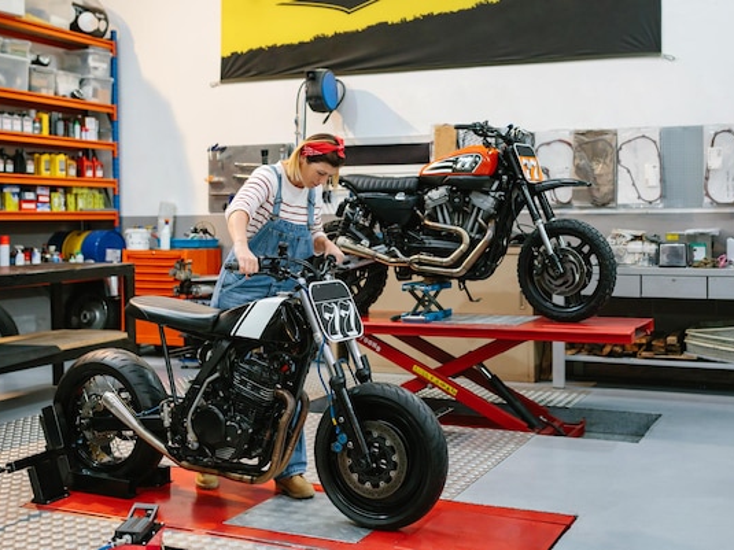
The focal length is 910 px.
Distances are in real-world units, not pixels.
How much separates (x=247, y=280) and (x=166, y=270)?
441 cm

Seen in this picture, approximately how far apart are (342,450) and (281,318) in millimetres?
529

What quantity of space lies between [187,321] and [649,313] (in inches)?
164

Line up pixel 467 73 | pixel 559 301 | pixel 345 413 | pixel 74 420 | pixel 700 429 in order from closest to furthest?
pixel 345 413, pixel 74 420, pixel 700 429, pixel 559 301, pixel 467 73

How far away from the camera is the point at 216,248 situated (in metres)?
8.18

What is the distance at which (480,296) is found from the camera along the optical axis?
22.0ft

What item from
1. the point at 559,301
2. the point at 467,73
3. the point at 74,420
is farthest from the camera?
the point at 467,73

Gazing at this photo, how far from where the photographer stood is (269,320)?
10.8 feet

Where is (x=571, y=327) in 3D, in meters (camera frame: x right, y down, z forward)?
(1.09, 0.28, 4.82)

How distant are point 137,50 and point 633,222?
193 inches

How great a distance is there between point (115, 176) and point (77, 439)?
5.23 m

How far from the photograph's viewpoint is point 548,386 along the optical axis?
6466 millimetres

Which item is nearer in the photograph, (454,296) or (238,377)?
(238,377)

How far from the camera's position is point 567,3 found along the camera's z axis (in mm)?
6855

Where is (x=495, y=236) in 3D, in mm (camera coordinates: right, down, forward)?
(754, -225, 5307)

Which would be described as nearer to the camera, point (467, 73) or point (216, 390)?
point (216, 390)

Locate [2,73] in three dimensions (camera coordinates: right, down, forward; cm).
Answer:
(-301, -166, 760)

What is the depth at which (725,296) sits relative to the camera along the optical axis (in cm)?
588

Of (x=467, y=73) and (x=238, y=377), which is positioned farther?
(x=467, y=73)

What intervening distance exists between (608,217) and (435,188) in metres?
1.85

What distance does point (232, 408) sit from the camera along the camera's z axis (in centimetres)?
343

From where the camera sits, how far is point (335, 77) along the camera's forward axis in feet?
25.4

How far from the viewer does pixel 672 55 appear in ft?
21.5
